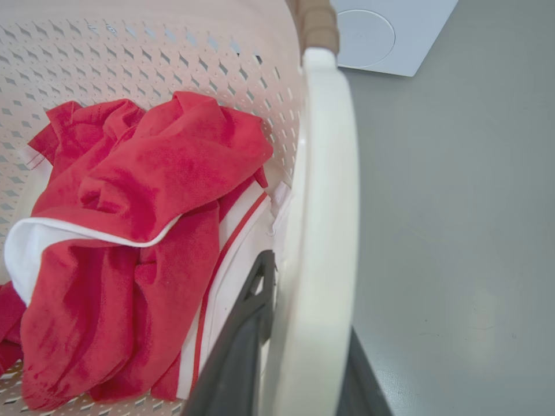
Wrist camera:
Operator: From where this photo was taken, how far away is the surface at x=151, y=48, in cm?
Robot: Around 13.8 cm.
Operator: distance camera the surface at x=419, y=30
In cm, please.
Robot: Close to 18.3 cm.
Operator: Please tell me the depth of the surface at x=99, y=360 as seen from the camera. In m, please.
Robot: Depth: 0.144 m.
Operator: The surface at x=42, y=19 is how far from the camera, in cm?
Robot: About 13.7 cm.
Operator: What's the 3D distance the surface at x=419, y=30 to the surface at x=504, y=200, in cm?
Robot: My estimate is 12.6 cm.
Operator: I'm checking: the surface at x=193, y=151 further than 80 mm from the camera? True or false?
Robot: true
